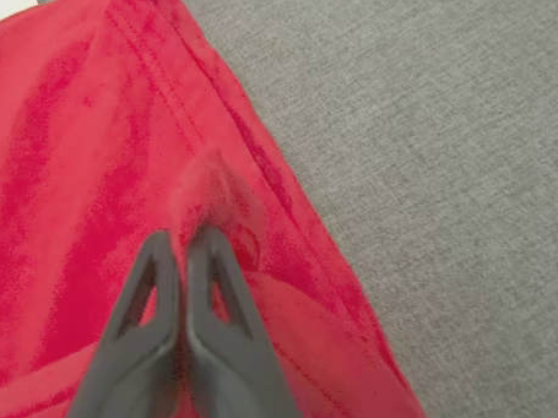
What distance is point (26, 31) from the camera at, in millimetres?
269 mm.
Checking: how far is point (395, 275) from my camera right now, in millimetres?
156 mm.
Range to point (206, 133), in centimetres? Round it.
19 cm.
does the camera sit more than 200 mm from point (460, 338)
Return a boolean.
False
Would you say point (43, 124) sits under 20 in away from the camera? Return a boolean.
True
